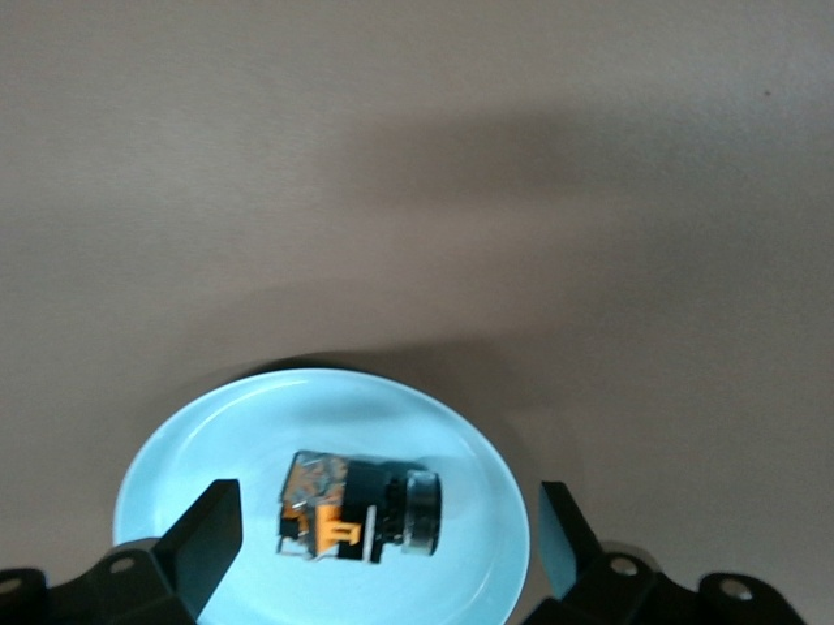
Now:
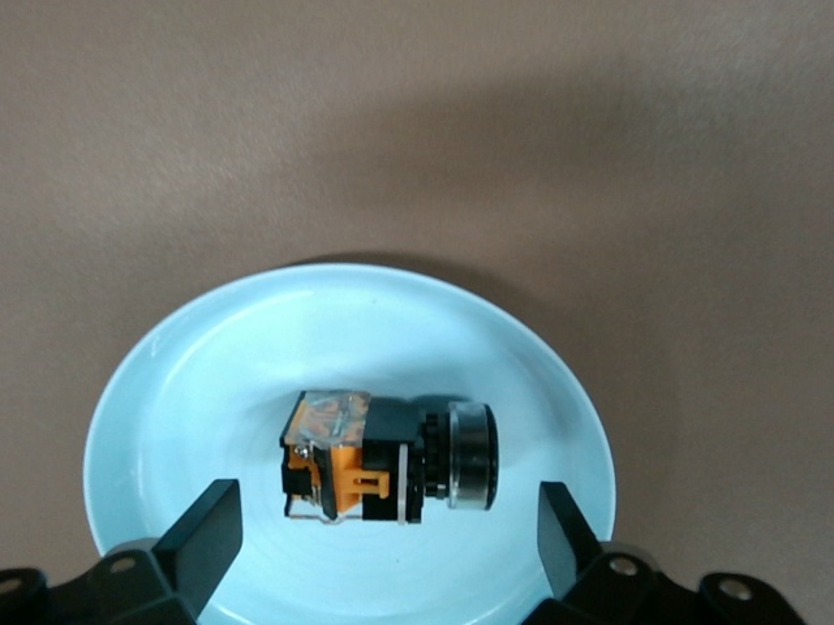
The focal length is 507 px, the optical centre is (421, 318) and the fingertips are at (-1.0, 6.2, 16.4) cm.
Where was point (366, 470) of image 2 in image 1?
[343, 522]
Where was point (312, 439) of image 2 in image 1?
[303, 498]
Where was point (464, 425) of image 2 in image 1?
[418, 490]
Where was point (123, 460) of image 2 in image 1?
[147, 507]
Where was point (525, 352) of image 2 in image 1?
[467, 435]
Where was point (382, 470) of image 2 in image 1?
[355, 522]
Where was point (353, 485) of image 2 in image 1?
[332, 532]
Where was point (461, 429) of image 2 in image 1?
[416, 493]
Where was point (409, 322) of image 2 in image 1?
[380, 407]
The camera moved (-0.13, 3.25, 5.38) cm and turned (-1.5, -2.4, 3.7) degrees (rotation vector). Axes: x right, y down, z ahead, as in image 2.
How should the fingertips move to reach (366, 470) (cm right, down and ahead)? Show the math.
Same point in image 1: (343, 522)
Lens distortion: small
Without the rotation = (343, 522) rotated by (1.5, 2.4, -3.7) degrees = (378, 510)
Parallax in y = 510 - 470 = 40 px
Pixels from centre = 510 - 318 = 192 px
Depth = (focal length · move down - pixels from centre · move ahead) / parallax = (507 · 3.25 - 192 · 5.38) / 40 = (1647.75 - 1032.96) / 40 = 614.79 / 40 = 15.4 cm
Right of the camera = (x - centre x) · depth / focal length = (366 - 421) · 15.4 / 507 = -1.7 cm
Down from the camera = (y - centre y) · depth / focal length = (470 - 318) · 15.4 / 507 = 4.6 cm
Offset = (right, down, depth) - fingertips = (-1.7, 4.6, 15.4) - (-1.0, 6.2, 16.4) = (-0.7, -1.6, -1.0) cm
Would closing now pinch that exact spot? maybe
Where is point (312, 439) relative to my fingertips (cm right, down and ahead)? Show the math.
Same point in image 1: (303, 498)
Lens distortion: small
Without the rotation = (303, 498) rotated by (1.5, 2.4, -3.7) degrees = (337, 488)
Parallax in y = 488 - 439 = 49 px
Pixels from centre = 488 - 318 = 170 px
Depth = (focal length · move down - pixels from centre · move ahead) / parallax = (507 · 3.25 - 170 · 5.38) / 49 = (1647.75 - 914.6) / 49 = 733.15 / 49 = 15.0 cm
Right of the camera = (x - centre x) · depth / focal length = (312 - 421) · 15.0 / 507 = -3.2 cm
Down from the camera = (y - centre y) · depth / focal length = (439 - 318) · 15.0 / 507 = 3.6 cm
Offset = (right, down, depth) - fingertips = (-3.2, 3.6, 15.0) - (-1.0, 6.2, 16.4) = (-2.2, -2.6, -1.4) cm
Would closing now pinch that exact spot? no
